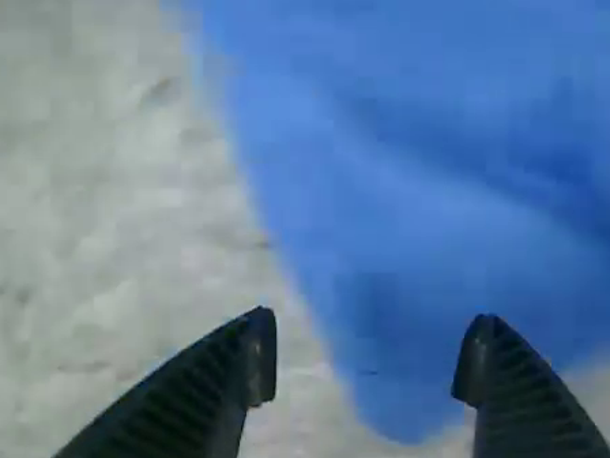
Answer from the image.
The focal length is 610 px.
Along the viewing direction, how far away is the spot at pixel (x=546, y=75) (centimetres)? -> 16.5cm
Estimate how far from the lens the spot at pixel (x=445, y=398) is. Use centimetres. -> 21.0cm
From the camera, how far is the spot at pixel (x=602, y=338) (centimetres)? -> 19.9cm
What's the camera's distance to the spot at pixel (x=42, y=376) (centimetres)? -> 20.7cm
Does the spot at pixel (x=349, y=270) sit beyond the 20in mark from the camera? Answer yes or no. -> no
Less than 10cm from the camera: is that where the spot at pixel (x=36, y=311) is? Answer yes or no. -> no
